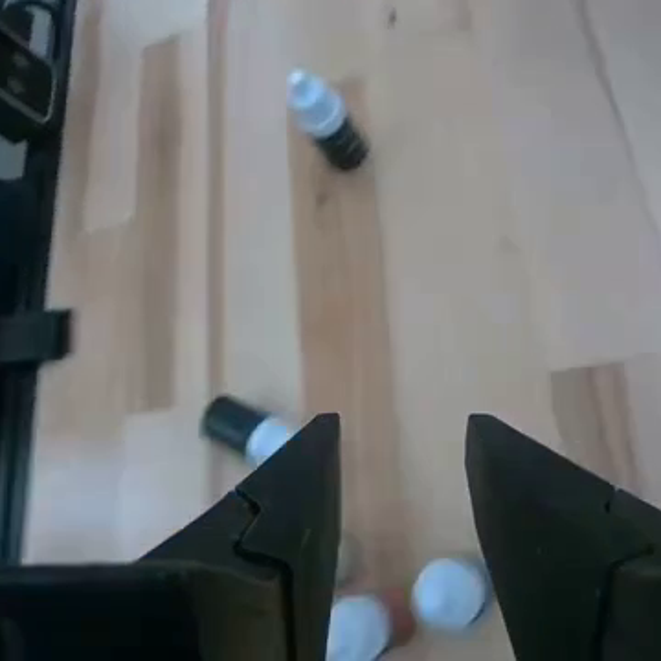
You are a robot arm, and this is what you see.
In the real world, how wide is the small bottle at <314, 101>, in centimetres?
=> approx. 1.7 cm
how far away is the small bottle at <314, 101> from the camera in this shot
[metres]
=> approx. 0.218 m
